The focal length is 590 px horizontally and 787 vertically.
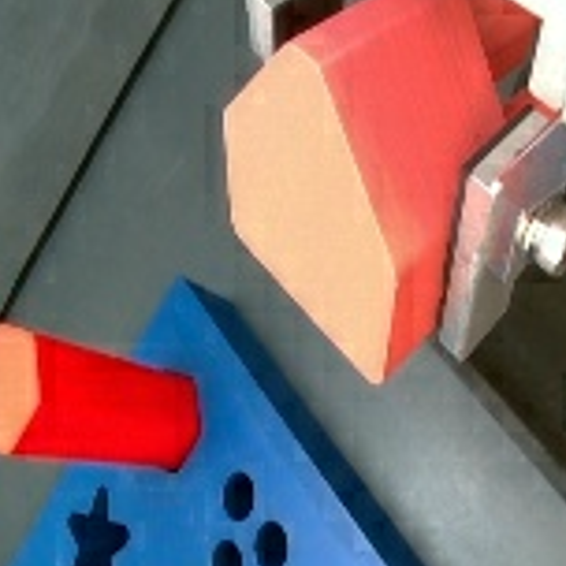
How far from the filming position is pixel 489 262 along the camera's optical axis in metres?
0.12

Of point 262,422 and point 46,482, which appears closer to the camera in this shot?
point 262,422

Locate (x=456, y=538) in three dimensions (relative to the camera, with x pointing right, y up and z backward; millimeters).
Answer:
(88, -98, -285)

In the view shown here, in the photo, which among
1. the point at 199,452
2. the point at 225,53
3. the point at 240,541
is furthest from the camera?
the point at 225,53

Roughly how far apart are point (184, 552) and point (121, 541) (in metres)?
0.06

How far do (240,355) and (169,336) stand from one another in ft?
0.15

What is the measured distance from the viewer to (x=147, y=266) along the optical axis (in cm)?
41.8

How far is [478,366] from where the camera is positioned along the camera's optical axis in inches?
11.29

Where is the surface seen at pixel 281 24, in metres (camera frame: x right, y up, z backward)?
(0.000, 0.048, -0.149)

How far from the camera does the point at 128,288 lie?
0.42m

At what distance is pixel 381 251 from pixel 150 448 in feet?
0.66

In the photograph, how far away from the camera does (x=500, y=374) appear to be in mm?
282

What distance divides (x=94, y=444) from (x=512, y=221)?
0.679 ft

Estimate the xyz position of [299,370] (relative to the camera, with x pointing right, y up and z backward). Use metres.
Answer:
(0.010, -0.039, -0.346)

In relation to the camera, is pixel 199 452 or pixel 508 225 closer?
pixel 508 225

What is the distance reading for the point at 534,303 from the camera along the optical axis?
0.28 m

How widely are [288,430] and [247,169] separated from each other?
161mm

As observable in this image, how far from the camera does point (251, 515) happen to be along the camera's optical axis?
0.29m

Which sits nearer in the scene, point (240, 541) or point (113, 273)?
point (240, 541)

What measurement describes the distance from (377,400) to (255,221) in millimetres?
189

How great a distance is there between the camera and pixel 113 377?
0.871 feet

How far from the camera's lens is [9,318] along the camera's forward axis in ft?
1.56

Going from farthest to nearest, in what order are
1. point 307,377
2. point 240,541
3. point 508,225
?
point 307,377 > point 240,541 > point 508,225
